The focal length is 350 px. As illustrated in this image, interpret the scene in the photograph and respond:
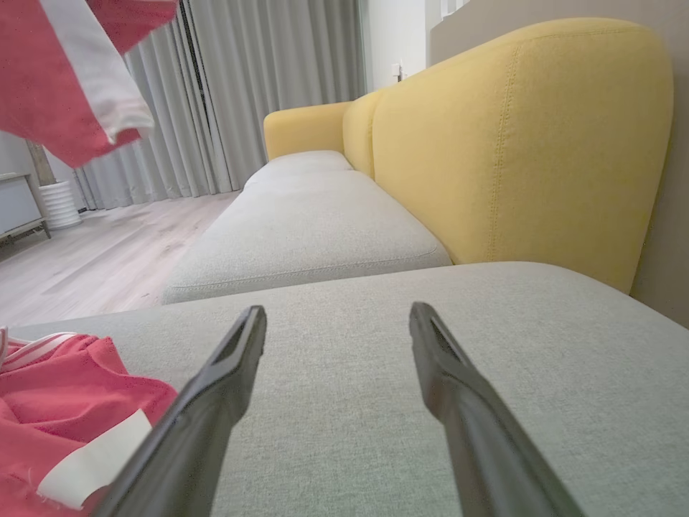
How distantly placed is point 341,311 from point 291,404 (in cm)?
14.0

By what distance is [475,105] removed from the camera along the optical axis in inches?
23.66

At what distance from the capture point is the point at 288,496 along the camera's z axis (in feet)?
0.62

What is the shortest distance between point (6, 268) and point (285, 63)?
2736 mm

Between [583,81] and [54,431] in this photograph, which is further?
[583,81]

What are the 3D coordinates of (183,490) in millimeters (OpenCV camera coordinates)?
(-28, 40, 57)

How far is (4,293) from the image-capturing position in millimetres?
1620

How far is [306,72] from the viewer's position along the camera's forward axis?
11.200 ft

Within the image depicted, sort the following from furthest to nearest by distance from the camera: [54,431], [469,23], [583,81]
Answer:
[469,23] > [583,81] > [54,431]

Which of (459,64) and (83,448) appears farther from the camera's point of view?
(459,64)

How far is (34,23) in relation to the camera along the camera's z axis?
0.594 ft

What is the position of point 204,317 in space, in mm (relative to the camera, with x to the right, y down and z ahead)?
(-160, 68, 395)

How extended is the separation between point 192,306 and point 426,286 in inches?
11.50

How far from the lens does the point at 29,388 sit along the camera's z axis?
0.23m

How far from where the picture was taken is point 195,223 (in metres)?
2.52

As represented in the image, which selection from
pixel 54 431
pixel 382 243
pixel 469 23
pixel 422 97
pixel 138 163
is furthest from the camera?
pixel 138 163

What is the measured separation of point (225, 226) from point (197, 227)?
1.68 metres

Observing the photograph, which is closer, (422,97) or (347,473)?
(347,473)

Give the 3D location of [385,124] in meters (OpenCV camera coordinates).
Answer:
(0.145, -0.472, 1.298)

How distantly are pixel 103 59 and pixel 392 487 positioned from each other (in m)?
0.29

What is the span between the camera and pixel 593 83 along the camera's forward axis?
0.52 metres

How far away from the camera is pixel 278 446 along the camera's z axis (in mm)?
219

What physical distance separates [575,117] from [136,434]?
649 millimetres
